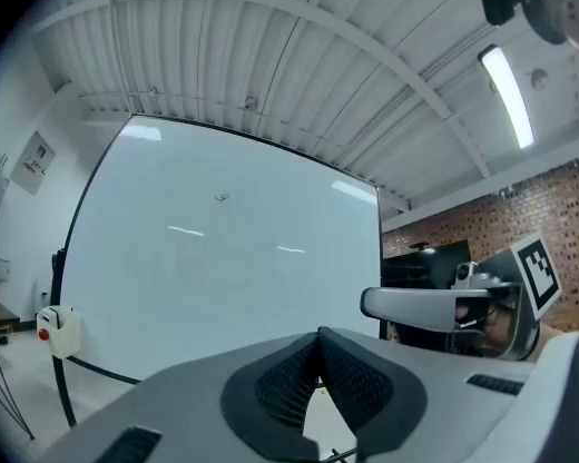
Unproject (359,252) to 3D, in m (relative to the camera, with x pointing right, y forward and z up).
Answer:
(0.273, 0.620, -0.079)

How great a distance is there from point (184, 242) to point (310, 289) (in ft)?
1.310

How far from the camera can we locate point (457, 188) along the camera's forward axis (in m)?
1.770

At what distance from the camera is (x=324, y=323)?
49.7 centimetres

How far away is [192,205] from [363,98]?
64.35 inches

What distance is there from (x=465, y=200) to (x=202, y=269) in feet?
9.889

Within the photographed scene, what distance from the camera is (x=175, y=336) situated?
36.2 cm

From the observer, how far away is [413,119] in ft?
4.091

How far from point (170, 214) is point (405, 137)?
2123 mm

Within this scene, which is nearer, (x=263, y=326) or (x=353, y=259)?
(x=263, y=326)

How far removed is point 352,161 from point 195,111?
1.922m

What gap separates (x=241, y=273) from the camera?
0.467 meters

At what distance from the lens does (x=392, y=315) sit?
12.0 cm

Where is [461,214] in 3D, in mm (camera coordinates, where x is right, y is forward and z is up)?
(2413, 1667, 325)

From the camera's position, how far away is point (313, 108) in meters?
1.446

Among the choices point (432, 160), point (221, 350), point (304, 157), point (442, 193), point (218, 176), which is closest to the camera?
point (221, 350)

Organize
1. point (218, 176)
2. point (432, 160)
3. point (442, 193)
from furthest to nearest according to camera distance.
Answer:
point (442, 193) > point (432, 160) > point (218, 176)

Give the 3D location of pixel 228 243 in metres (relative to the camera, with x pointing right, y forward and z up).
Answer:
(-0.175, 0.480, -0.032)

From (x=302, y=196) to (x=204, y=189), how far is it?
32.4 centimetres

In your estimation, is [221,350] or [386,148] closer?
[221,350]

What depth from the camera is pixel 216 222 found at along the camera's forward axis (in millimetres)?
485

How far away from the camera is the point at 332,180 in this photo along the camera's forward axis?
68.0 cm
